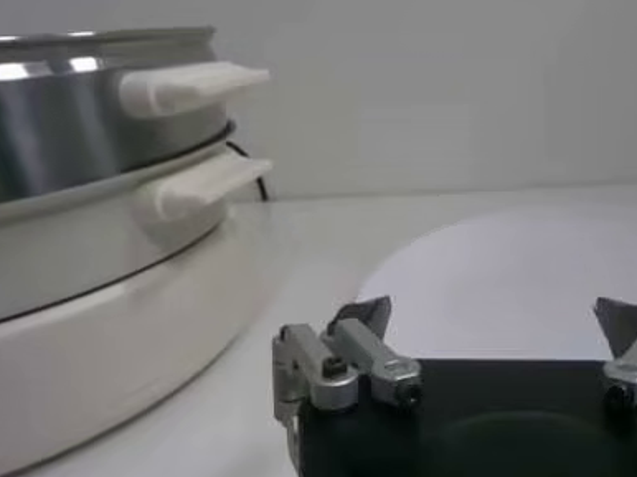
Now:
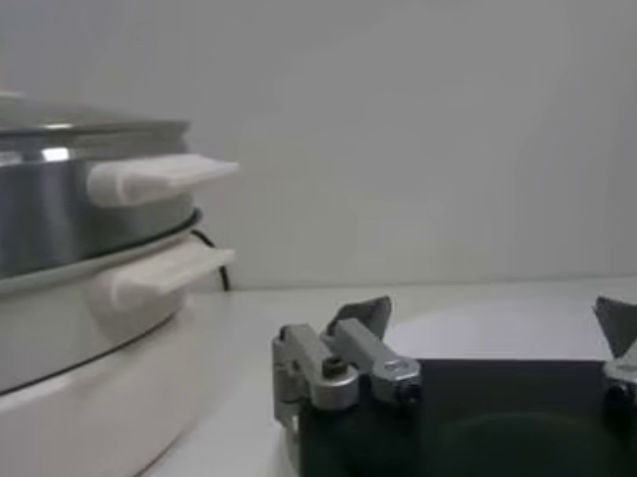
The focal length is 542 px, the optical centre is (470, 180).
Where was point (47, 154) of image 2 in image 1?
[75, 64]
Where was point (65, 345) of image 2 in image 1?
[117, 256]
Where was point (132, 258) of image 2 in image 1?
[172, 170]
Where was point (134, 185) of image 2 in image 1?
[166, 95]
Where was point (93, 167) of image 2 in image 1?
[123, 77]
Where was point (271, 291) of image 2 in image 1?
[307, 201]
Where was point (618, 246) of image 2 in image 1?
out of view
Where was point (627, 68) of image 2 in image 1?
out of view
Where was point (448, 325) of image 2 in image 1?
[486, 233]
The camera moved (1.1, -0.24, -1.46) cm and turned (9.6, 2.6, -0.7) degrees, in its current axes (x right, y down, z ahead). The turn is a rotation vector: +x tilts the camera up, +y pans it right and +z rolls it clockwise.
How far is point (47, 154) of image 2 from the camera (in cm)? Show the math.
Match in image 1: (75, 64)
Lens distortion: small
Corrected for the turn = (75, 64) rotated by (-9.6, -2.6, 0.7) degrees = (47, 149)
Disparity in y = 149 - 154 = -5 px, too small to triangulate
Depth by eye: about 27.4 cm
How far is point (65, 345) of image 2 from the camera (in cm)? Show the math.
Match in image 1: (117, 256)
Lens distortion: small
Corrected for the turn = (117, 256) rotated by (-9.6, -2.6, 0.7) degrees = (64, 351)
Disparity in y = 351 - 345 = 6 px, too small to triangulate
Depth by eye: about 28.5 cm
